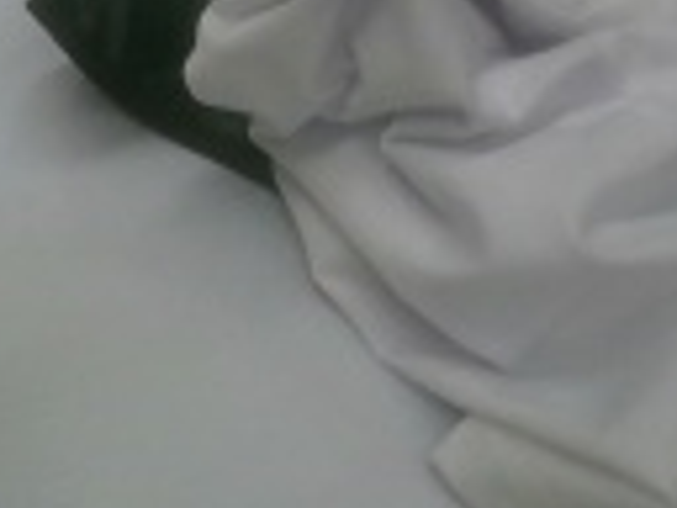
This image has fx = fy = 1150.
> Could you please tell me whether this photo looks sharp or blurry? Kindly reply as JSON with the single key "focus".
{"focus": "blurry"}
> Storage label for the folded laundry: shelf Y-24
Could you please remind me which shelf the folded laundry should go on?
The folded laundry should go on shelf Y-24.
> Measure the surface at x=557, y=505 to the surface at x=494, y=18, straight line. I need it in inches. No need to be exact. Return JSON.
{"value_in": 4}
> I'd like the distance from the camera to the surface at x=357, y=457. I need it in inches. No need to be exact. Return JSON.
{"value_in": 9}
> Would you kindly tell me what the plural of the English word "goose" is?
The plural of "goose" is "geese".
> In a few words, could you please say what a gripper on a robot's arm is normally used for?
Grasping and holding objects
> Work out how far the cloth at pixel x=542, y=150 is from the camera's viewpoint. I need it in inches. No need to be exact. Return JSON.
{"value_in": 10}
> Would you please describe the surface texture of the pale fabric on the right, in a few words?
Wrinkled, with soft folds
